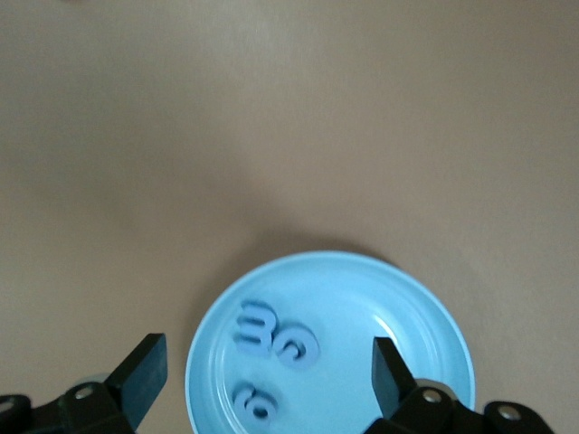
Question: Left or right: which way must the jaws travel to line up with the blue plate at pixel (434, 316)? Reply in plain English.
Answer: Relative to the gripper, the blue plate at pixel (434, 316) is on the right.

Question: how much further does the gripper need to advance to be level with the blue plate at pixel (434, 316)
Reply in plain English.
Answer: To be level with the blue plate at pixel (434, 316), the gripper must still advance 7.0 centimeters.

